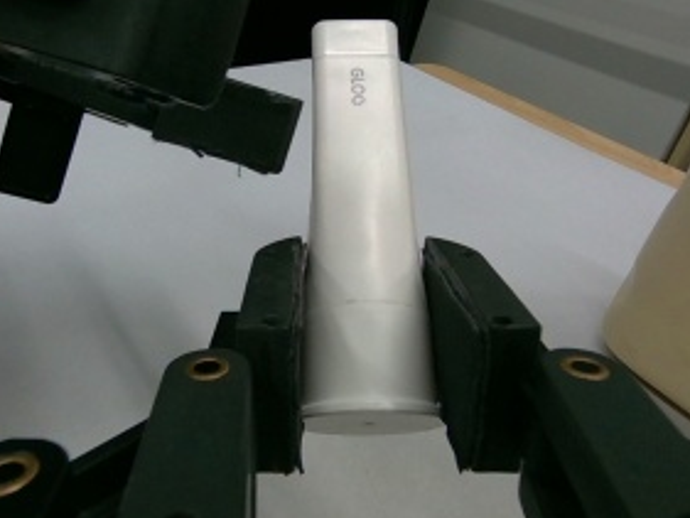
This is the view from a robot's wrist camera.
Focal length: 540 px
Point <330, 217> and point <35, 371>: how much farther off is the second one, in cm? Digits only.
10.9
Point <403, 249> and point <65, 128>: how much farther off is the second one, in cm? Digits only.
6.6
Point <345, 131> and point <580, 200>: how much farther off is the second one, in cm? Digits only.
27.0
